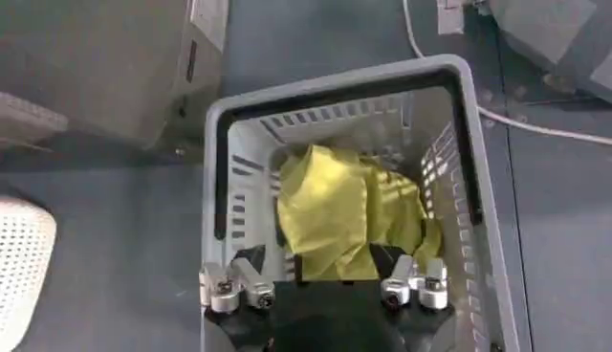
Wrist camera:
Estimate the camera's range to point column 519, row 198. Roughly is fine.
approx. 42 centimeters
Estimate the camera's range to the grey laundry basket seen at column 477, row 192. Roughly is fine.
approx. 26 centimeters
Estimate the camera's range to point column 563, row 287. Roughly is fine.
approx. 39 centimeters
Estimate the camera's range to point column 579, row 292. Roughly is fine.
approx. 38 centimeters
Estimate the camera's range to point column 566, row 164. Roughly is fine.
approx. 41 centimeters
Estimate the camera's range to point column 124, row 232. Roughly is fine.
approx. 60 centimeters
